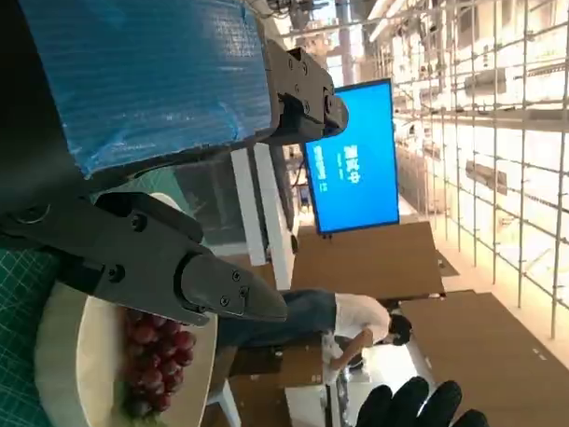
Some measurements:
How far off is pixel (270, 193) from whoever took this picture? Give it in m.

Maybe 1.39m.

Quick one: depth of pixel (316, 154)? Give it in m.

1.36m or so.

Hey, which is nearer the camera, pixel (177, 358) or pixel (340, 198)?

Pixel (177, 358), by the look of it.

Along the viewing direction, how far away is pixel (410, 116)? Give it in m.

Close to 4.99m.

